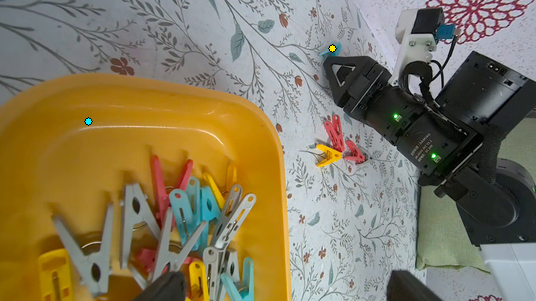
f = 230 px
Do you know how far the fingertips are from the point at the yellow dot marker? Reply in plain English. About 34.3 centimetres.
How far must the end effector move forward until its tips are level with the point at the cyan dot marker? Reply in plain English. 8.1 centimetres along the approach axis.
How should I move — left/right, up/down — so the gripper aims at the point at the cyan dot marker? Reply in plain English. Go 13.4 centimetres to the left and 3.9 centimetres up.
